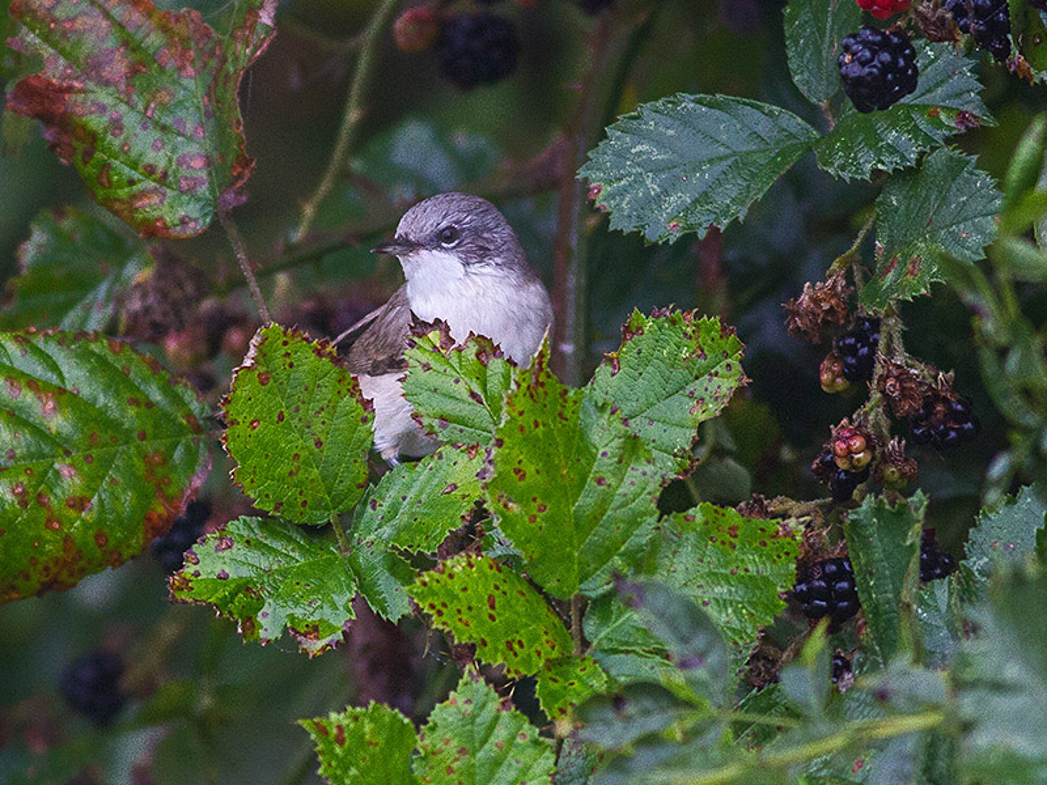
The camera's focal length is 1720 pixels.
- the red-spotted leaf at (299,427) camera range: 14.5 inches
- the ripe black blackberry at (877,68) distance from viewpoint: 15.2 inches
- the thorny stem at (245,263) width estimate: 0.1 inches
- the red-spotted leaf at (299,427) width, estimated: 1.7 inches
